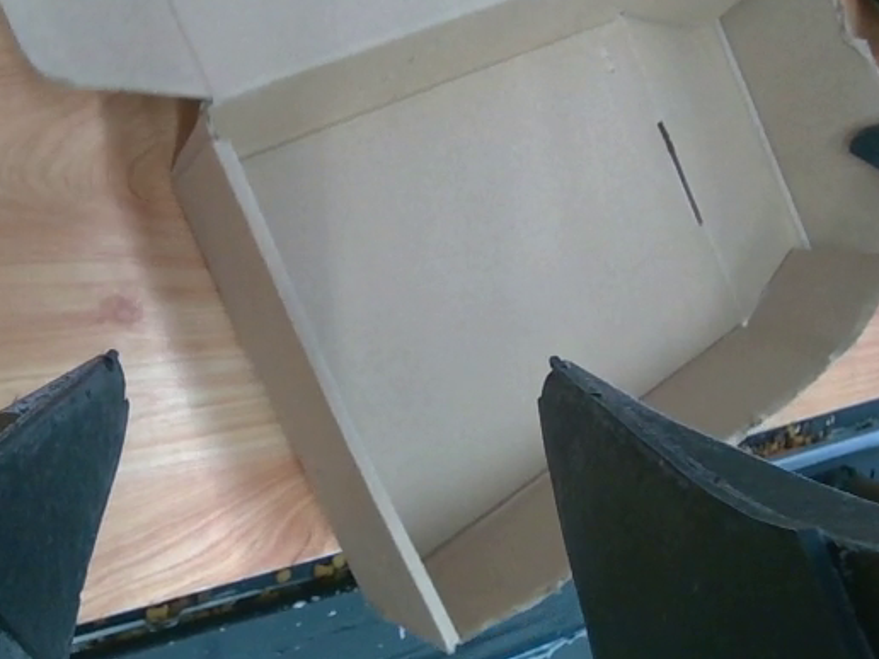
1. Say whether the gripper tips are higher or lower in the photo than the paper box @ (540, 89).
lower
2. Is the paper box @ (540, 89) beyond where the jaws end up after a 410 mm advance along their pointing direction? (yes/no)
no
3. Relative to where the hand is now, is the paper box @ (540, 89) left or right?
right
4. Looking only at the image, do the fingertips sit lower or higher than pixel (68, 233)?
lower
